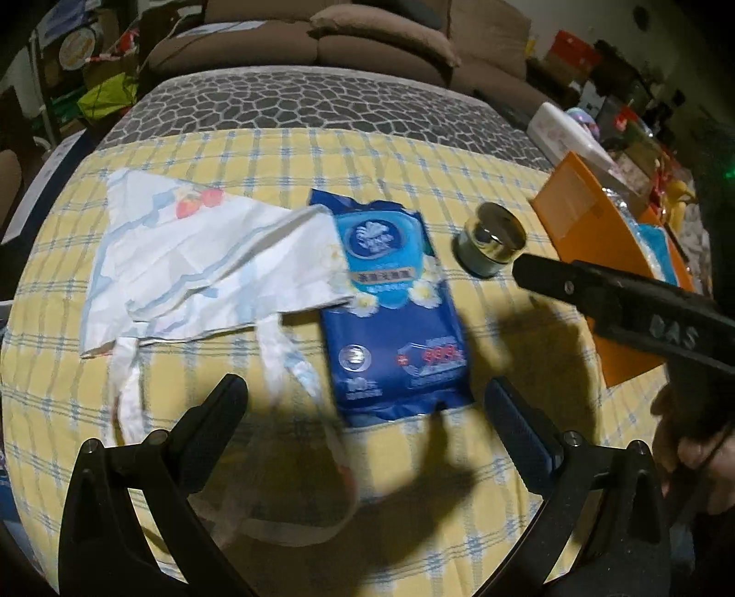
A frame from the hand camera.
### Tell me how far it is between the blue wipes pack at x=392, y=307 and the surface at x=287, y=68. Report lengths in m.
0.486 m

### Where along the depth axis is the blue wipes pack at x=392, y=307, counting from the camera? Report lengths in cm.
15.4 cm

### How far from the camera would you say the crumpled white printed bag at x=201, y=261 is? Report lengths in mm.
154 mm

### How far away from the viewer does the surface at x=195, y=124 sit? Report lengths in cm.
23.7 cm

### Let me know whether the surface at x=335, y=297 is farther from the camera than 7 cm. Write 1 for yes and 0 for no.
1

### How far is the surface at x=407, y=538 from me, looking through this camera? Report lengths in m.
0.109 m

